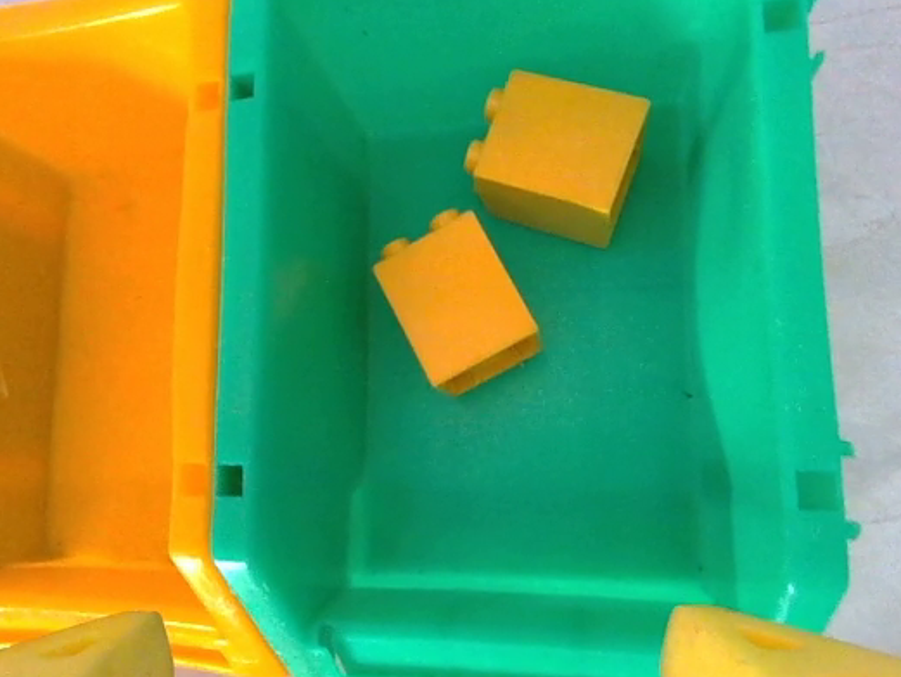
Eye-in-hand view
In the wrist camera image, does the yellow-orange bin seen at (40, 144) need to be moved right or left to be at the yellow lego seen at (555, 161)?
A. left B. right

B

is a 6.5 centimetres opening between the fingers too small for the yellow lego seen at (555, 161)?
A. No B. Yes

A

